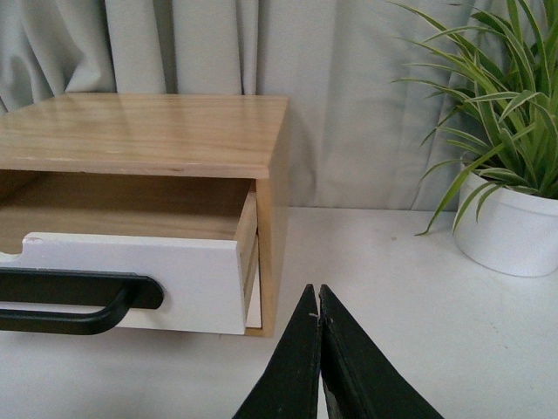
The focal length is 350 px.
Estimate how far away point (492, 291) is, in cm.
46.2
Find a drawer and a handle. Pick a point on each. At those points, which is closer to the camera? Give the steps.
Drawer: pixel (183, 231), depth: about 34.9 cm
Handle: pixel (117, 291), depth: about 22.7 cm
Compare the depths: 22.7 < 34.9
Closer to the camera: handle
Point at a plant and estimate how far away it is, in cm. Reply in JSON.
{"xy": [529, 163], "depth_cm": 44.8}
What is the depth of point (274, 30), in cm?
47.8
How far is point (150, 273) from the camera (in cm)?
22.3
